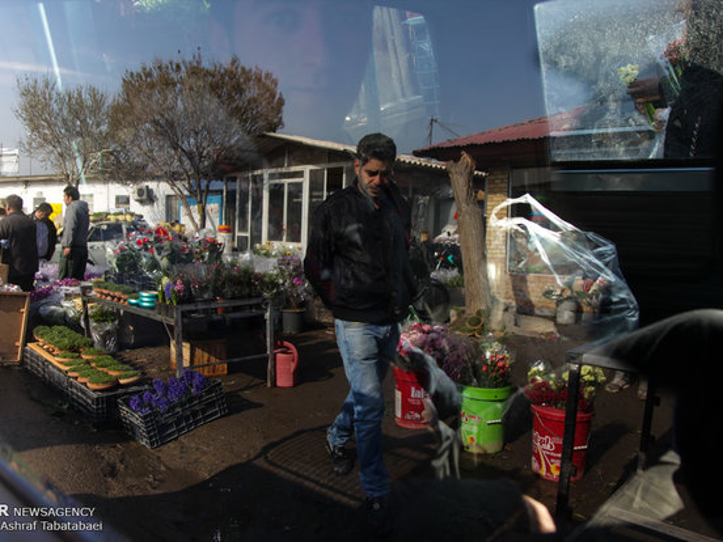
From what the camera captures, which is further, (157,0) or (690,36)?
(157,0)

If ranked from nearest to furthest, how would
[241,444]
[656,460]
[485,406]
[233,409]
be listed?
[656,460] → [485,406] → [241,444] → [233,409]

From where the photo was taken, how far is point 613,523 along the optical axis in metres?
1.61

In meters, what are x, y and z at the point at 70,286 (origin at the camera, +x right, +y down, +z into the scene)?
(-3.76, 0.19, 6.46)

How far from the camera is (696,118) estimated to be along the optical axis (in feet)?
2.62

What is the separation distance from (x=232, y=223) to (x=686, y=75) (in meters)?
11.7

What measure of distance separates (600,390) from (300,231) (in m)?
6.19

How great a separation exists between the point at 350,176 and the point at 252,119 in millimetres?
1883

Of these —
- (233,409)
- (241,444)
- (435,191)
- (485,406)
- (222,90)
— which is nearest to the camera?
(222,90)

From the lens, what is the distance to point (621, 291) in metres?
1.00

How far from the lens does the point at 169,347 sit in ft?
20.1

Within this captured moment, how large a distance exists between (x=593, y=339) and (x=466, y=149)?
911 millimetres

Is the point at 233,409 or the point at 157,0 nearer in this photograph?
the point at 157,0

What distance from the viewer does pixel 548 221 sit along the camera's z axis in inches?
57.9

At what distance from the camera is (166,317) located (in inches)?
172

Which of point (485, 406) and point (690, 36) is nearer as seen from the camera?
point (690, 36)

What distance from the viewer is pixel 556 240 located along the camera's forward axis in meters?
1.61

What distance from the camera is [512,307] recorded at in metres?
2.55

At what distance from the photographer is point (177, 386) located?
12.2 ft

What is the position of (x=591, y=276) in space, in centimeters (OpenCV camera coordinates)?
(64, 2, 141)

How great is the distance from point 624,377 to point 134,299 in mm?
4311

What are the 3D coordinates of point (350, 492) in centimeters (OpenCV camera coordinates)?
(-6, 122, 278)

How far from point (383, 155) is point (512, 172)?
0.49 meters
